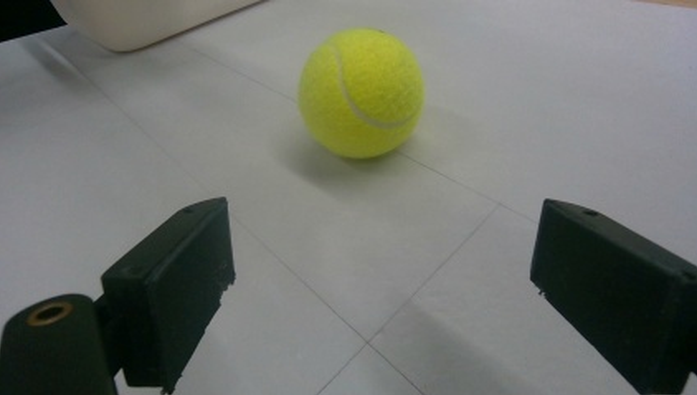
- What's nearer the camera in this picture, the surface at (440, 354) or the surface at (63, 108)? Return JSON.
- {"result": "surface at (440, 354)"}
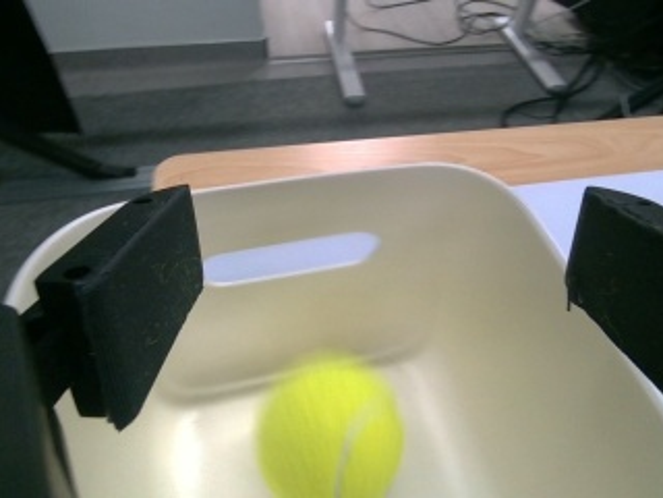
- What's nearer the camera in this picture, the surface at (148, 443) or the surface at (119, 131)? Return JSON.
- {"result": "surface at (148, 443)"}
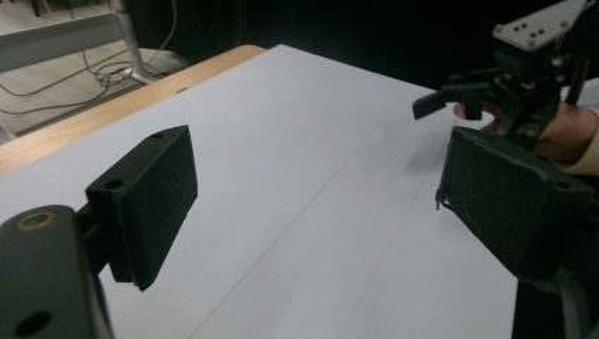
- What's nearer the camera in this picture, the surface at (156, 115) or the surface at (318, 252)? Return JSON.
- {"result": "surface at (318, 252)"}
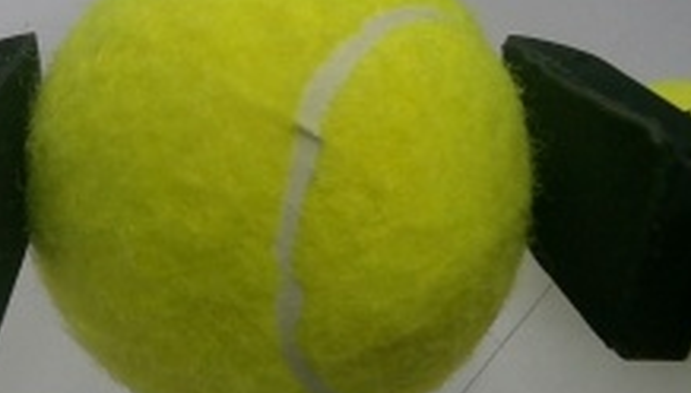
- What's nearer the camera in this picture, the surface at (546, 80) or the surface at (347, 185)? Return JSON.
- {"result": "surface at (347, 185)"}
